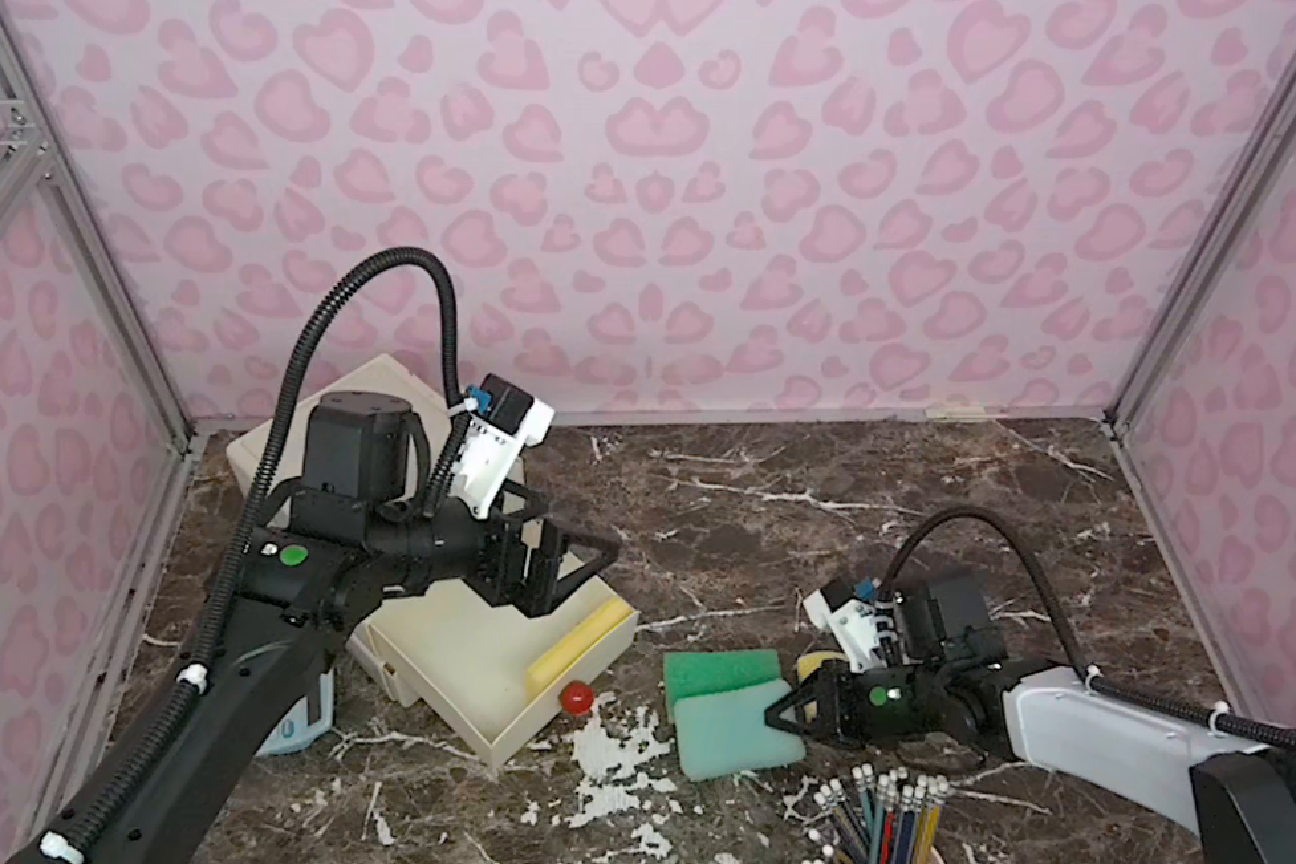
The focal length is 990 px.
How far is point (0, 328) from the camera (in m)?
0.948
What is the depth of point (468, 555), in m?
0.672
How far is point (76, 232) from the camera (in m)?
1.024
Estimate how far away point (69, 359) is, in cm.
105.8
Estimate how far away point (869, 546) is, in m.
1.113
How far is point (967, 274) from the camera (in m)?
1.120
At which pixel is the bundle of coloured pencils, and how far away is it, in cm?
(872, 838), 77.7 cm
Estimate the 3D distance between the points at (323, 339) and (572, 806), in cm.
55.3
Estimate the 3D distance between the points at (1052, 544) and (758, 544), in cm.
33.1
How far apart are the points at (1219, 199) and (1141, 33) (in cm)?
22.0
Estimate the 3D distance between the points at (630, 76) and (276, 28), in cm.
33.0
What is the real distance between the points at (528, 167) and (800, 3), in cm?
30.1
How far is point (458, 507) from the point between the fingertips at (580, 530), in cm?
11.3
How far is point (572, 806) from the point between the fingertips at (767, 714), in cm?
19.9
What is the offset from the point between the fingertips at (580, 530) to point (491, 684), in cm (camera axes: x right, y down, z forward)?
-8.6, 14.7, 16.5
